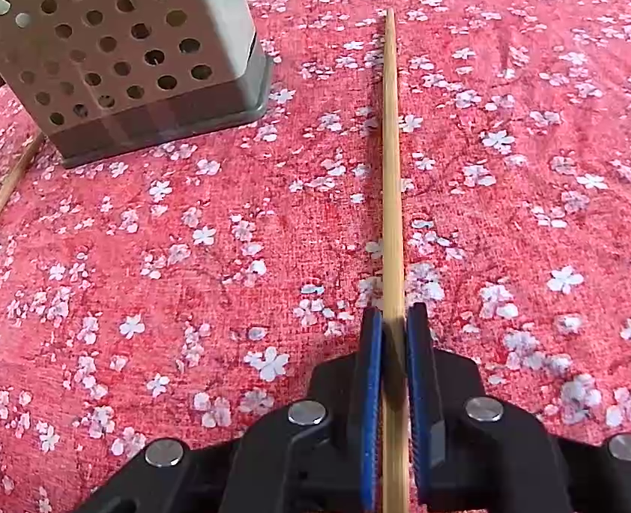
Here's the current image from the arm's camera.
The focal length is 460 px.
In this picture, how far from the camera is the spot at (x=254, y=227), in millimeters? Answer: 169 mm
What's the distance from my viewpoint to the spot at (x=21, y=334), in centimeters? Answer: 17.1 cm
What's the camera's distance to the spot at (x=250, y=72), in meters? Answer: 0.201 m
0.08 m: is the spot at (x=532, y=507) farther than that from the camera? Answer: No
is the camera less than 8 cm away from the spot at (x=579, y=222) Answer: No
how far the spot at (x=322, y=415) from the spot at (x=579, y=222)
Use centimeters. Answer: 10.6 cm
